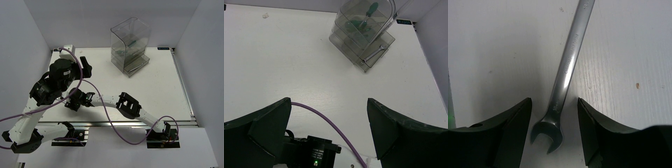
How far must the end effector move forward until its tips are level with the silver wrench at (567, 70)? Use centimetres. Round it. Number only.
2
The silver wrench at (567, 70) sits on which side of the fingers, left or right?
right
